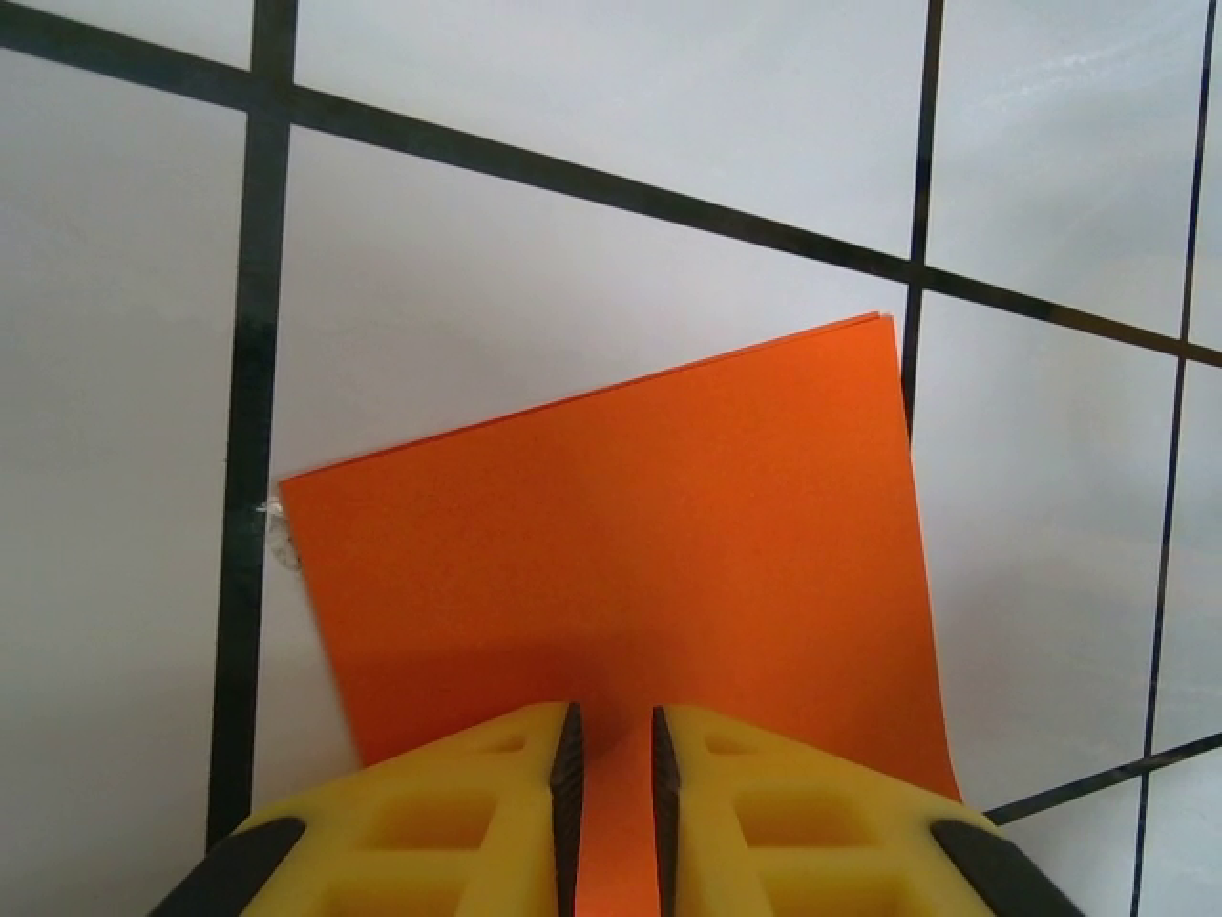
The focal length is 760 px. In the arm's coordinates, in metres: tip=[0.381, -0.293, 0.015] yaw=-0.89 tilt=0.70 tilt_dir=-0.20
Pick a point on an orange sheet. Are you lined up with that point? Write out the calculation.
Orange sheet: at (694, 533)
Spot straight below the gripper: (597, 725)
Gap right in the picture: about 0.015 m
Gap up in the picture: about 0.024 m
Picture right, in the arm's axes = (cos(yaw), sin(yaw)) = (cos(-0.89), sin(-0.89)) = (0.629, -0.777)
Picture up, in the arm's axes = (-sin(yaw), cos(yaw)) = (0.777, 0.629)
Move = gap right * picture right + gap up * picture up = 0.015 * (0.629, -0.777) + 0.024 * (0.777, 0.629) = (0.028, 0.003) m
Goal = tip + move = (0.381, -0.293) + (0.028, 0.003) = (0.409, -0.290) m
Length of the move = sqrt(0.028^2 + 0.003^2) = 0.028 m
Lined up (within 0.02 m)? 0.028 >= 0.02, so no
